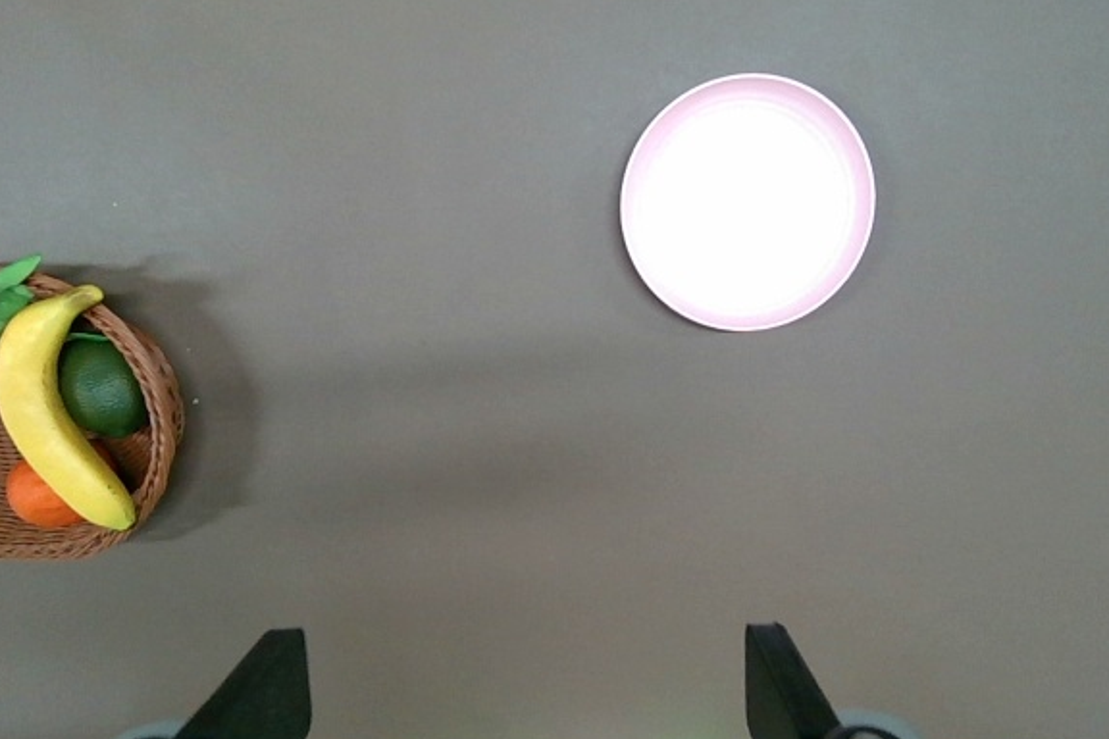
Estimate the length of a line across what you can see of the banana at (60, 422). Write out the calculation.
True span ≈ 16.2 cm
Opposite edges: (42, 301), (73, 510)
Span in the image = √((73 - 42)² + (510 - 301)²) = 211 px
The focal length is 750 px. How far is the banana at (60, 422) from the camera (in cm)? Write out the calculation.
Distance from the camera = focal length × true span / span in the image = 750 × 16.2 / 211 = 57.6 cm
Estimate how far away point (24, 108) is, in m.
0.617
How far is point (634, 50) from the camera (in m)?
0.583
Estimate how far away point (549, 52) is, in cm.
58.7
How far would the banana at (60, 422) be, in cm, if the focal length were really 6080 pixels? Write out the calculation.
Distance from the camera = focal length × true span / span in the image = 6080 × 16.2 / 211 = 466.8 cm
